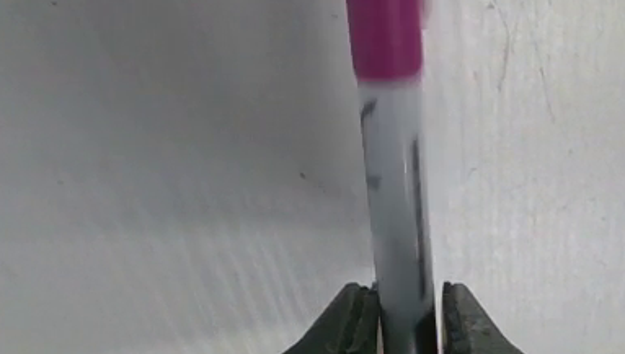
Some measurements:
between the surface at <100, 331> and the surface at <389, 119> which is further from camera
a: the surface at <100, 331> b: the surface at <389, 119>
a
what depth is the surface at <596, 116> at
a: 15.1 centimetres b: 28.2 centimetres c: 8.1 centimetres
a
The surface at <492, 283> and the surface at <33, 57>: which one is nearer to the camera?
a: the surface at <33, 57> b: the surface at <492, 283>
a
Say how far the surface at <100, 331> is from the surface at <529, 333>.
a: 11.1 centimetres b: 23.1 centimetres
a
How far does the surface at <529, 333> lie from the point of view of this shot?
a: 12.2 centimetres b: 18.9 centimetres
b
